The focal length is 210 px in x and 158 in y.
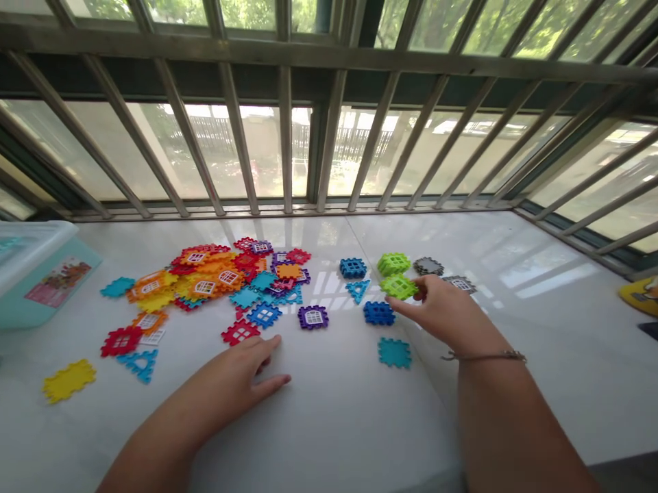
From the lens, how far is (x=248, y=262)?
466 millimetres

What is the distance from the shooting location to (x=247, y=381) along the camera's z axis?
237 millimetres

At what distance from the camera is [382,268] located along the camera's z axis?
488mm

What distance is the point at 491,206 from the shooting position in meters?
0.808

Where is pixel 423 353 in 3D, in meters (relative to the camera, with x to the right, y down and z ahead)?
(0.159, 0.239, 0.371)

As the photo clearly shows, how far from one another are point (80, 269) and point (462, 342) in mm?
680

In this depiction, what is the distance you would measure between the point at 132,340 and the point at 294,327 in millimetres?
267

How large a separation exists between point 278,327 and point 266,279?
0.417 ft

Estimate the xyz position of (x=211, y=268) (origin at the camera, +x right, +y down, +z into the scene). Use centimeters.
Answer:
(-24.0, 6.0, 40.9)

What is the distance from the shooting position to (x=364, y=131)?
23.719ft

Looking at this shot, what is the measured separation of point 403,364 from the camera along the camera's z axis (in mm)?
351

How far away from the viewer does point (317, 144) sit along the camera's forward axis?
1.775 feet

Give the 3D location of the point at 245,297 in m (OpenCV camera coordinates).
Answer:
(-0.165, 0.133, 0.402)

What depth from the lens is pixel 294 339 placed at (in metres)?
0.356

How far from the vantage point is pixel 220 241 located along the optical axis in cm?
65.5
